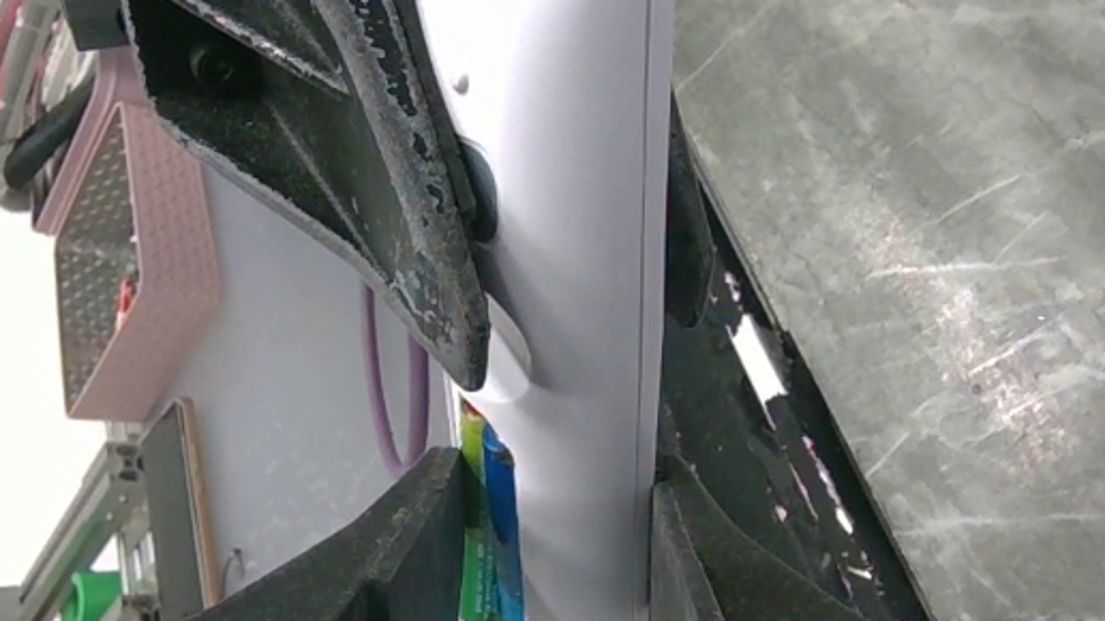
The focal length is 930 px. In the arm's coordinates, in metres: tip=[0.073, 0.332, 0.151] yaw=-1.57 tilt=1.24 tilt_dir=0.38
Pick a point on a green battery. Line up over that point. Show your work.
Green battery: pixel (478, 534)
Going straight down, the gripper lands at: (964, 494)
Offset right in the image ≈ -0.005 m
Offset up in the image ≈ -0.011 m
Image right, in the arm's axes = (cos(yaw), sin(yaw)) = (cos(-1.57), sin(-1.57)) = (0.001, -1.000)
Image up, in the arm's axes = (-sin(yaw), cos(yaw)) = (1.000, 0.001)
Move = offset right * image right + offset up * image up = -0.005 * (0.001, -1.000) + (-0.011) * (1.000, 0.001) = (-0.011, 0.005) m
New position = tip + move = (0.073, 0.332) + (-0.011, 0.005) = (0.062, 0.337) m
Distance to move = sqrt((-0.011)^2 + 0.005^2) = 0.012 m
Lined up to begin with (within 0.02 m)? 0.012 < 0.02, so yes
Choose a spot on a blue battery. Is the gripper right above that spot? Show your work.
Blue battery: pixel (497, 459)
Going straight down, the gripper lands at: (964, 494)
Offset right in the image ≈ 0.009 m (measured in the arm's xy plane; from this camera angle, the point appears left of the landing spot)
Offset up in the image ≈ 0.000 m
Image right, in the arm's axes = (cos(yaw), sin(yaw)) = (cos(-1.57), sin(-1.57)) = (0.001, -1.000)
Image up, in the arm's axes = (-sin(yaw), cos(yaw)) = (1.000, 0.001)
Move = offset right * image right + offset up * image up = 0.009 * (0.001, -1.000) + 0.000 * (1.000, 0.001) = (0.000, -0.009) m
New position = tip + move = (0.073, 0.332) + (0.000, -0.009) = (0.073, 0.323) m
Distance to move = sqrt(0.000^2 + (-0.009)^2) = 0.009 m
Lined up (within 0.02 m)? 0.009 < 0.02, so yes
